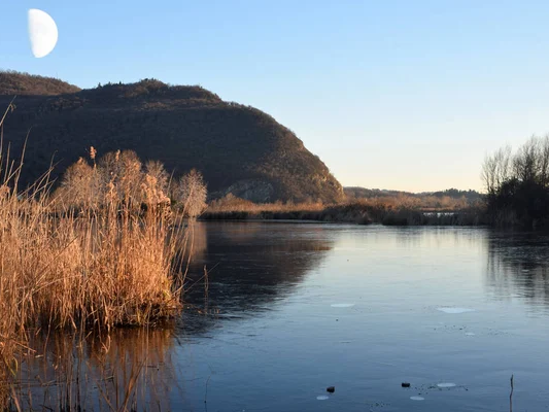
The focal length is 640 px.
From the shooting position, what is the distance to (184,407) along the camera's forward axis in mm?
4939

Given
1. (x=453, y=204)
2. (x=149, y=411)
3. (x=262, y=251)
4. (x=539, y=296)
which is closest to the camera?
(x=149, y=411)

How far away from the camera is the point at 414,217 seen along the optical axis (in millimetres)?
39350

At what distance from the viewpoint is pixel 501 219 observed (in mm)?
38204

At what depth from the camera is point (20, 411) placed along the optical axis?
4118 mm

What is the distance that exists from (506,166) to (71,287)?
37.2 meters

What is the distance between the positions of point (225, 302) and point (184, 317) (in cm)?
136

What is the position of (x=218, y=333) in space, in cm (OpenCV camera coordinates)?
(-65, 149, 753)

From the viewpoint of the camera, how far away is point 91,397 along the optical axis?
506 cm

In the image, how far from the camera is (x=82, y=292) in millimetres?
7469

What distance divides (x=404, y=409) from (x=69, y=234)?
496cm

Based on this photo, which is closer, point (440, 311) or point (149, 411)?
point (149, 411)

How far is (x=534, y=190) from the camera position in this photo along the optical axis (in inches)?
1496

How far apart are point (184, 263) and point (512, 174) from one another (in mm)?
29717

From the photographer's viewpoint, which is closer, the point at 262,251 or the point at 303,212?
the point at 262,251

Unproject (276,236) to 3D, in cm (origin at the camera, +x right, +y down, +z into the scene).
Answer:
(8, 126, 2665)

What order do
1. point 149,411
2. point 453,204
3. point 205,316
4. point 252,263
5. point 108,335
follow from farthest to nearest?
1. point 453,204
2. point 252,263
3. point 205,316
4. point 108,335
5. point 149,411

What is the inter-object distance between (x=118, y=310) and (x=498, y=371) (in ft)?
14.1

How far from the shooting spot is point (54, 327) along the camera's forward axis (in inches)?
297

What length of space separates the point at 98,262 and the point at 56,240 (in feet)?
2.56

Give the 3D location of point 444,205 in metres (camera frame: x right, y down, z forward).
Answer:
(20.39, -0.06, 77.77)

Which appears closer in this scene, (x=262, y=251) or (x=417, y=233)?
(x=262, y=251)

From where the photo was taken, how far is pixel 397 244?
22096 mm
